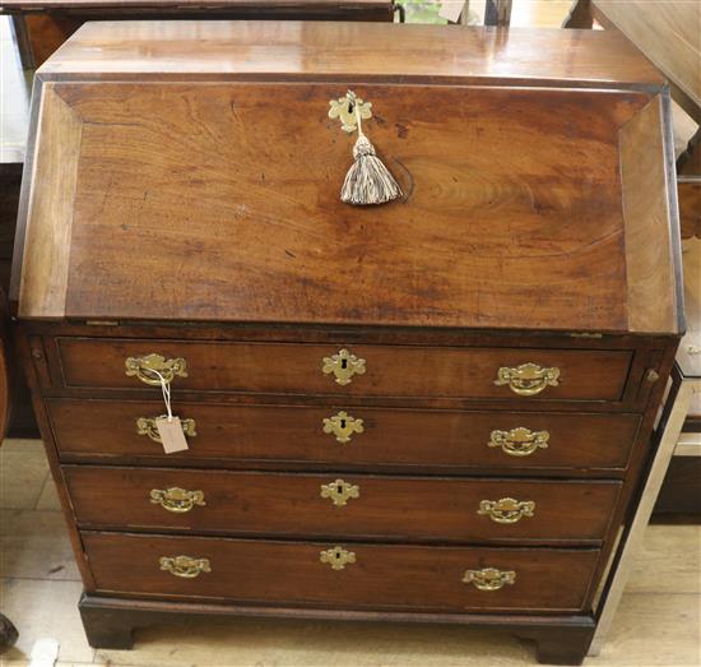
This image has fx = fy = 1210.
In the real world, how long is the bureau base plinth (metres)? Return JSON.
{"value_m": 0.88}

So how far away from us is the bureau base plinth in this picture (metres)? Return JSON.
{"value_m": 2.08}

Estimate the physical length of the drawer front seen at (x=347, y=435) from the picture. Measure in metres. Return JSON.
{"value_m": 0.87}

